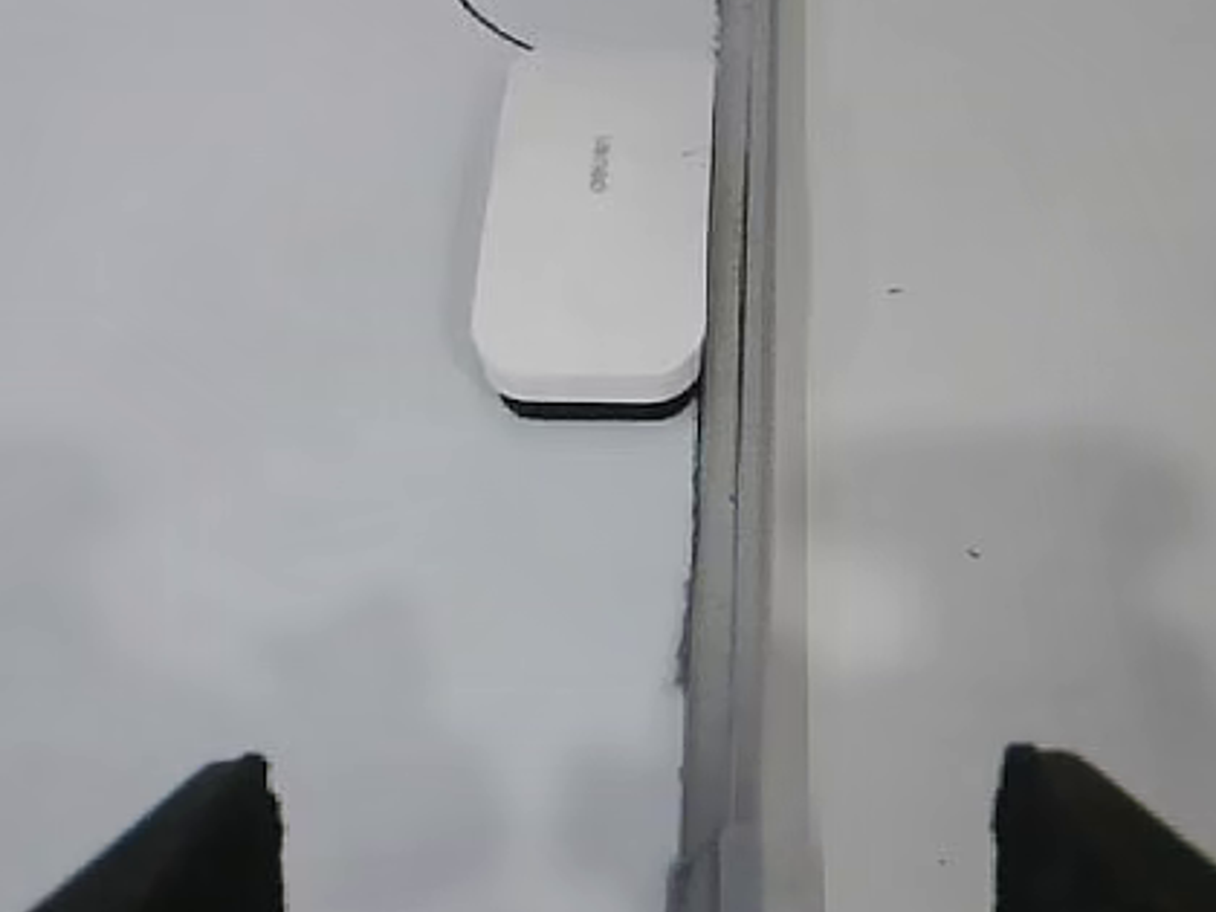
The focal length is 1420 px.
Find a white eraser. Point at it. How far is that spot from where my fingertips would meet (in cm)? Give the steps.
Where the fingertips would meet: pixel (630, 847), depth ≈ 12.1 cm
White eraser: pixel (589, 314), depth ≈ 37.5 cm
Ahead = object depth − fingertip depth = 37.5 − 12.1 = 25.4 cm
Right of the fingertips ≈ -1.3 cm
Down from the fingertips ≈ -8.8 cm
Total distance = √(ahead² + right² + down²) = √(25.4² + (-1.3)² + (-8.8)²) = 26.9 cm
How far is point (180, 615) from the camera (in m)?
0.359
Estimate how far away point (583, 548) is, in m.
0.366
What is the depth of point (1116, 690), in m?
0.354
